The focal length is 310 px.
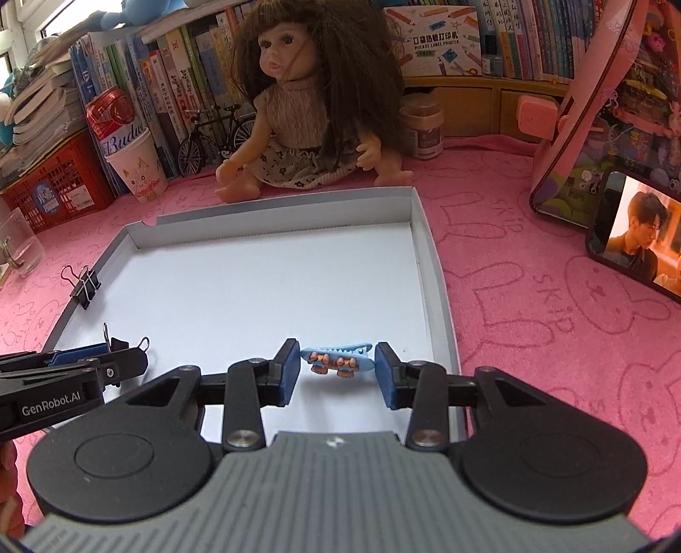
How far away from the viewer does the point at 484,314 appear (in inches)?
7.46

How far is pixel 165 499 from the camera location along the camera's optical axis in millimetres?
36

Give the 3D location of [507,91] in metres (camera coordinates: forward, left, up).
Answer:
(0.319, -0.221, 0.233)

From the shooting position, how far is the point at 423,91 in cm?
33.9

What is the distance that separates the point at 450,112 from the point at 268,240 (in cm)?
28.2

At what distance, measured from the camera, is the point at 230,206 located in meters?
0.27

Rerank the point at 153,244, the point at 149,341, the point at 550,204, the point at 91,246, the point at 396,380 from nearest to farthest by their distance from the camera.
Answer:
1. the point at 396,380
2. the point at 149,341
3. the point at 550,204
4. the point at 153,244
5. the point at 91,246

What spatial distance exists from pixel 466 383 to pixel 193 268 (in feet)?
0.81

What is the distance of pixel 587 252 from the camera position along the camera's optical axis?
208 mm

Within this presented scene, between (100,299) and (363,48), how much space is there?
34.7 centimetres

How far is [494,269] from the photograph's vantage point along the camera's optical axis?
0.21 m

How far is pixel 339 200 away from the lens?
0.26 metres

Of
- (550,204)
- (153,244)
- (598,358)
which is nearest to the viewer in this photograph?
(598,358)

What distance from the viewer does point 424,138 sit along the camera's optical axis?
1.083 ft

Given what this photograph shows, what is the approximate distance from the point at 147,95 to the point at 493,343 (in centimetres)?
53.7

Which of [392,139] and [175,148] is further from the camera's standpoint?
[175,148]

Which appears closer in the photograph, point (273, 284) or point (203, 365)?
point (203, 365)

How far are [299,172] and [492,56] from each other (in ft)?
0.97

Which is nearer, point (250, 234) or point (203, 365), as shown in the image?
point (203, 365)

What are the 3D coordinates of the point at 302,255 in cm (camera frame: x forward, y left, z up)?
(25.5, 2.7, 1.2)

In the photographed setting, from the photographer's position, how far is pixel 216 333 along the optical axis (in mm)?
210

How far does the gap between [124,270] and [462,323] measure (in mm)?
321

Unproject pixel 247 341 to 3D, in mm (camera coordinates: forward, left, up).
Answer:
(202, 59, -47)
